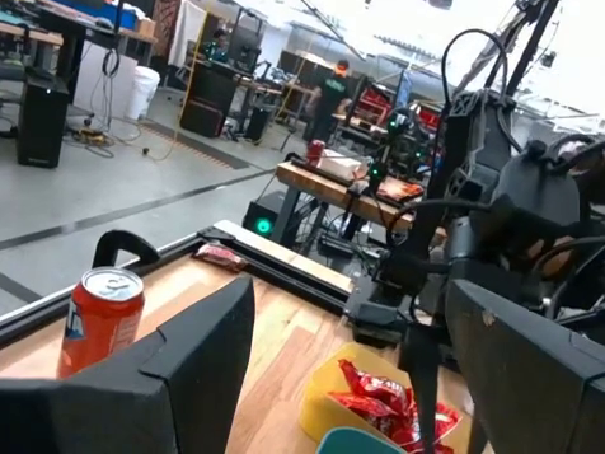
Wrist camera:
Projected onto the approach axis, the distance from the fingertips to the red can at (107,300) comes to 23.3 centimeters.
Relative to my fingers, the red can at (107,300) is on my left.
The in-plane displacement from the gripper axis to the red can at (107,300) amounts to 20.4 centimeters to the left and 13.5 centimeters down.
